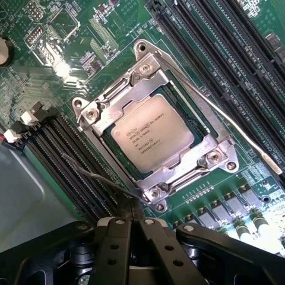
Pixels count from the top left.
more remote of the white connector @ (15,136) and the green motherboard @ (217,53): white connector
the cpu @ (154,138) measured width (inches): 1.7
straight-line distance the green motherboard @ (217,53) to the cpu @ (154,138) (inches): 2.4
